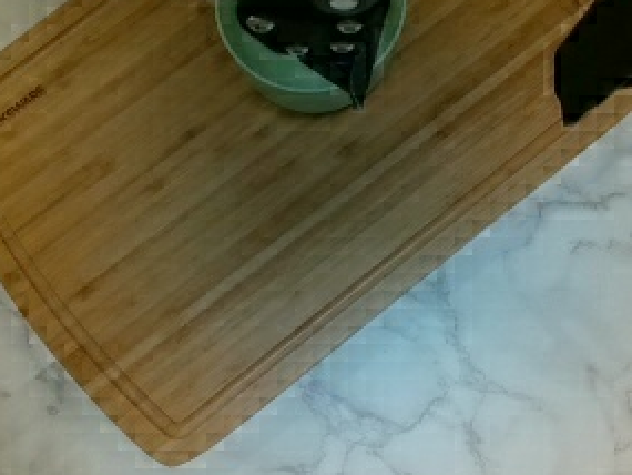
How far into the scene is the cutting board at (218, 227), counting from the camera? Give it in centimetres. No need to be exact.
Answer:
The cutting board at (218, 227) sits about 43 cm away.
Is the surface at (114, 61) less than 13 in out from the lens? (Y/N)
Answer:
N
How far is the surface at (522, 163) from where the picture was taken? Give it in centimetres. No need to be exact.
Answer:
Roughly 43 cm.
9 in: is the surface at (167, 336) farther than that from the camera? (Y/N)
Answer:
Y
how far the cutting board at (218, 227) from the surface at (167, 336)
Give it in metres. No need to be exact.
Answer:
0.07 m
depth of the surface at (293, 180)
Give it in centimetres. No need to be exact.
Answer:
About 43 cm.
